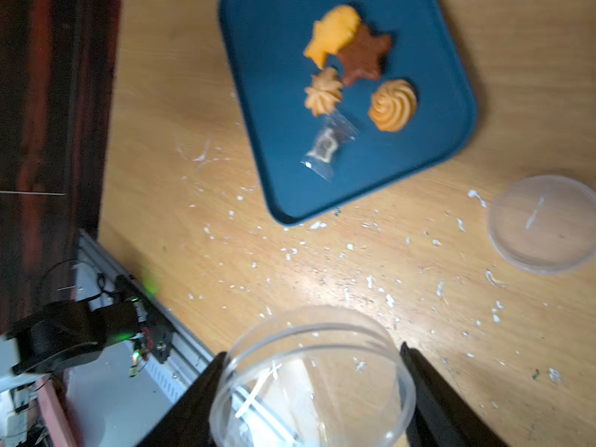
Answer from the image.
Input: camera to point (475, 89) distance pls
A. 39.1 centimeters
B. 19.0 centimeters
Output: B
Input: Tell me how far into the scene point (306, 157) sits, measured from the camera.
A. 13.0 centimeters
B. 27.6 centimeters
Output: B
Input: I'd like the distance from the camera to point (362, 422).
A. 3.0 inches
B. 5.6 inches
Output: A
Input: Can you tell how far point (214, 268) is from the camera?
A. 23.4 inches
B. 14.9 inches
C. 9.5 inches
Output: B
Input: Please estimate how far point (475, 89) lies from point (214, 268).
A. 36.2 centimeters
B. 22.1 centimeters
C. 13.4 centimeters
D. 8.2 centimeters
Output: A
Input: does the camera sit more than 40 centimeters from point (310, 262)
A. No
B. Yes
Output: A
